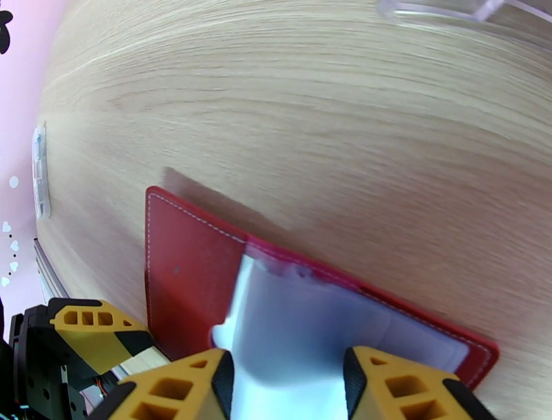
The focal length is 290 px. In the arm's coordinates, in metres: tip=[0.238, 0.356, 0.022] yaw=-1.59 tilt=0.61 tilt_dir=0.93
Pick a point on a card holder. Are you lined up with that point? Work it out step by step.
Card holder: pixel (185, 270)
Going straight down, the gripper lands at: (304, 348)
Gap right in the image ~ -0.057 m
Gap up in the image ~ 0.021 m
Image right, in the arm's axes = (cos(yaw), sin(yaw)) = (cos(-1.59), sin(-1.59)) = (-0.019, -1.000)
Image up, in the arm's axes = (-sin(yaw), cos(yaw)) = (1.000, -0.019)
Move = gap right * image right + gap up * image up = -0.057 * (-0.019, -1.000) + 0.021 * (1.000, -0.019) = (0.022, 0.057) m
Goal = tip + move = (0.238, 0.356) + (0.022, 0.057) = (0.260, 0.413) m
Distance to move = sqrt(0.022**2 + 0.057**2) = 0.061 m
Lined up (within 0.02 m)? 0.061 >= 0.02, so no
